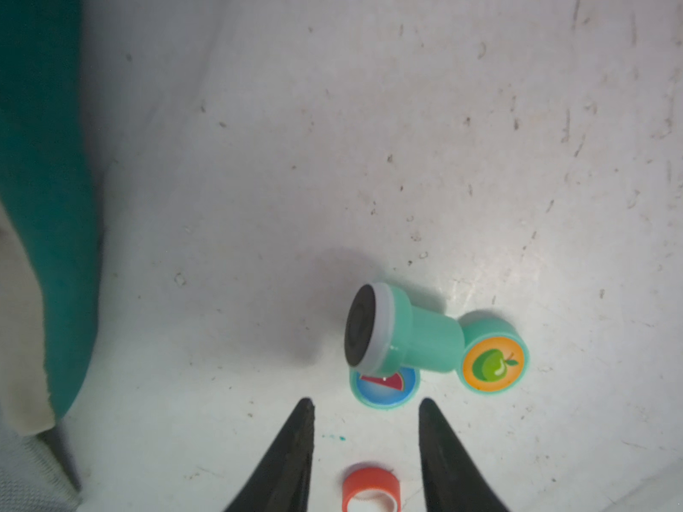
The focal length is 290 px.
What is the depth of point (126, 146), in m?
0.085
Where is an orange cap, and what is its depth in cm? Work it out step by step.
Position in the image: (369, 478)
Edge pixels: (342, 489), (399, 489)
Size in the image = 399 − 342 = 57 px
Physical size ≈ 2.5 cm
Distance from the camera = focal length × physical size / size in the image = 290 × 2.5 / 57 = 12.7 cm
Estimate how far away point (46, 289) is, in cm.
8.8
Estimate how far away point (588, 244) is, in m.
0.097
